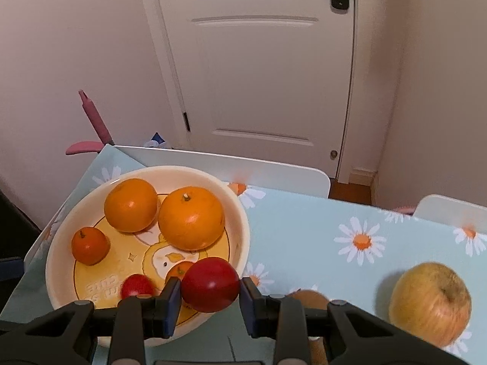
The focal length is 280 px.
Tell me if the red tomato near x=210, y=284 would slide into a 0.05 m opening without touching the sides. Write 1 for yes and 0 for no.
1
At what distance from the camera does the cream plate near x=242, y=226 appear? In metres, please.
Around 0.248 m.
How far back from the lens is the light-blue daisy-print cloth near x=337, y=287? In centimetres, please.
About 23.1 cm.
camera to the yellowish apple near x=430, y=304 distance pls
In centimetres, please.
It's about 14.5 cm away.
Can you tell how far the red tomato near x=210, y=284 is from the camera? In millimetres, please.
Looks like 135 mm.
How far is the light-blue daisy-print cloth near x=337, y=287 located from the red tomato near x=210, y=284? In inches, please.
That's roughly 6.1 in.
